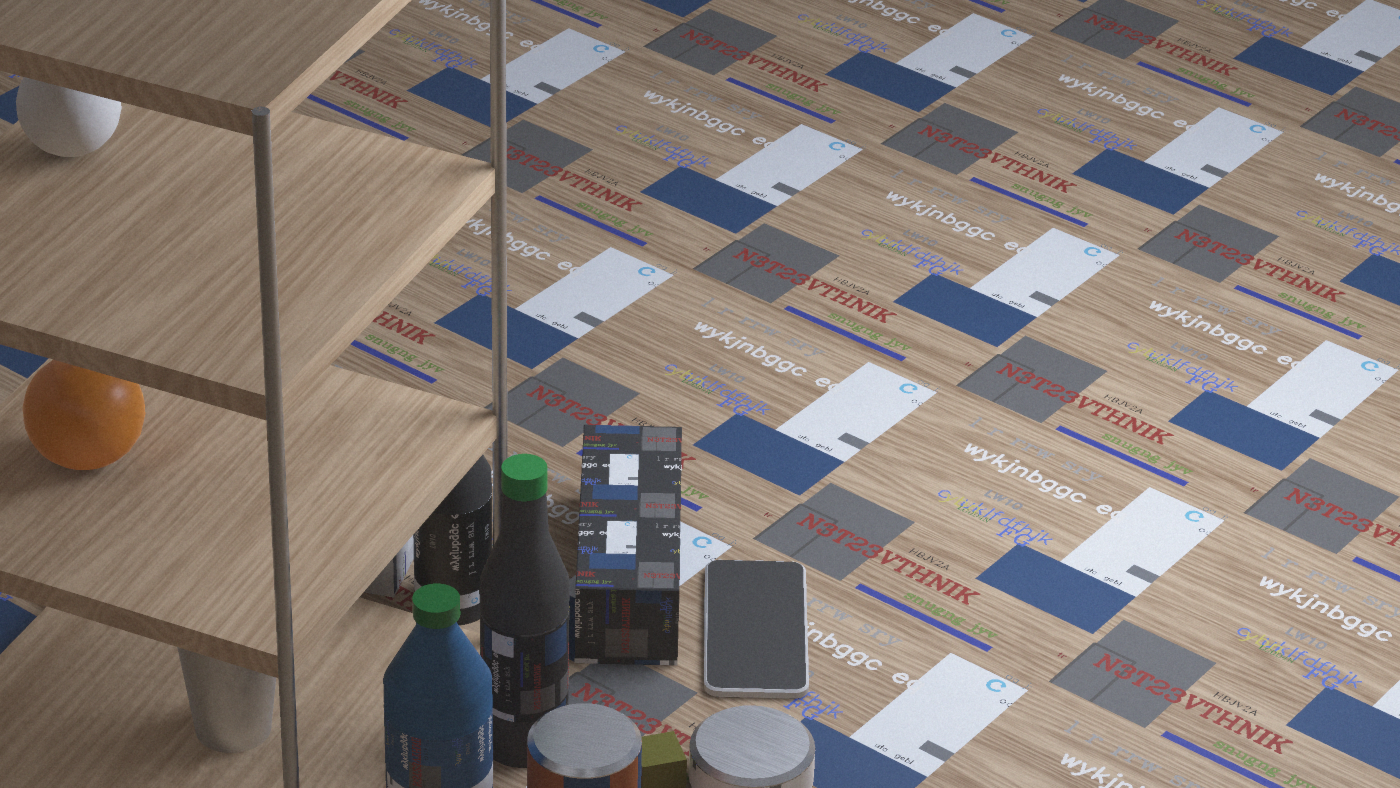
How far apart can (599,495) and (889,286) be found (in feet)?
1.504

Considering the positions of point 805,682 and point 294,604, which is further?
point 805,682

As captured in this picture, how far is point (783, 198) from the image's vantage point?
323.5 cm

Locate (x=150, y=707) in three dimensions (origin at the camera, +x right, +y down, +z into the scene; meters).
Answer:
(-0.377, 0.215, 2.629)

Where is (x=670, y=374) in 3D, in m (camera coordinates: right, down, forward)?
(-0.023, -0.015, 3.012)

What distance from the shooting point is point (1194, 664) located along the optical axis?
8.944 ft

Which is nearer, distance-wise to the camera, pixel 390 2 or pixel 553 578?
pixel 390 2

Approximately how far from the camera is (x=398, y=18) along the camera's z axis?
3.476 meters

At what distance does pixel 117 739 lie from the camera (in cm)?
260.0

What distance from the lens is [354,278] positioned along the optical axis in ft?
7.757

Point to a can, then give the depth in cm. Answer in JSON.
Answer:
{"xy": [751, 750], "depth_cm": 258.0}

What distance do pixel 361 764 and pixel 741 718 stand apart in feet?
0.850

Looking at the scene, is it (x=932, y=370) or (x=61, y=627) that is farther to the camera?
(x=932, y=370)

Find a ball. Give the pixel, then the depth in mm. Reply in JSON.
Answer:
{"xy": [65, 118], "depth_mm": 2432}

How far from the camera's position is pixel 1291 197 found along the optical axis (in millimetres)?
3257

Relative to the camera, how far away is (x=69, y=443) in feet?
8.145

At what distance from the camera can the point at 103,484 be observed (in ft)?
8.237

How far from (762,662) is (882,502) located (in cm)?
22.6

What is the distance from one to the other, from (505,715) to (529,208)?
28.52 inches
